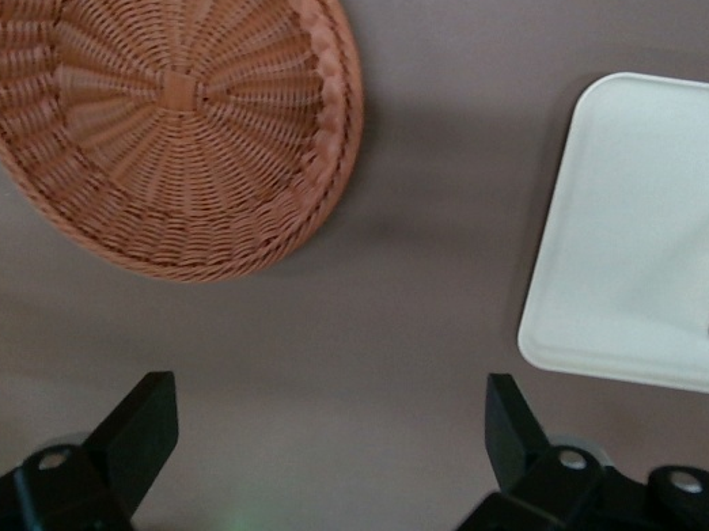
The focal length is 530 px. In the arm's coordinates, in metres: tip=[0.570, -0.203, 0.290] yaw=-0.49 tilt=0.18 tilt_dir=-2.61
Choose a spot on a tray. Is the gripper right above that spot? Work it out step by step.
Tray: at (629, 247)
Going straight down, the gripper lands at: (389, 166)
Gap right in the image: about 0.204 m
Gap up in the image: about -0.069 m
Image right, in the arm's axes = (cos(yaw), sin(yaw)) = (cos(-0.49), sin(-0.49)) = (0.882, -0.471)
Image up, in the arm's axes = (-sin(yaw), cos(yaw)) = (0.471, 0.882)
Move = gap right * image right + gap up * image up = 0.204 * (0.882, -0.471) + (-0.069) * (0.471, 0.882) = (0.147, -0.157) m
Target = tip + move = (0.570, -0.203) + (0.147, -0.157) = (0.717, -0.360) m
Distance to move = sqrt(0.147^2 + (-0.157)^2) = 0.215 m
Lined up (within 0.02 m)? 0.215 >= 0.02, so no
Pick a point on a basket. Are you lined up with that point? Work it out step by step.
Basket: at (160, 83)
Going straight down, the gripper lands at: (389, 166)
Gap right in the image: about -0.180 m
Gap up in the image: about 0.070 m
Image right, in the arm's axes = (cos(yaw), sin(yaw)) = (cos(-0.49), sin(-0.49)) = (0.882, -0.471)
Image up, in the arm's axes = (-sin(yaw), cos(yaw)) = (0.471, 0.882)
Move = gap right * image right + gap up * image up = -0.180 * (0.882, -0.471) + 0.070 * (0.471, 0.882) = (-0.126, 0.147) m
Target = tip + move = (0.570, -0.203) + (-0.126, 0.147) = (0.444, -0.056) m
Distance to move = sqrt((-0.126)^2 + 0.147^2) = 0.194 m
Lined up (within 0.02 m)? 0.194 >= 0.02, so no
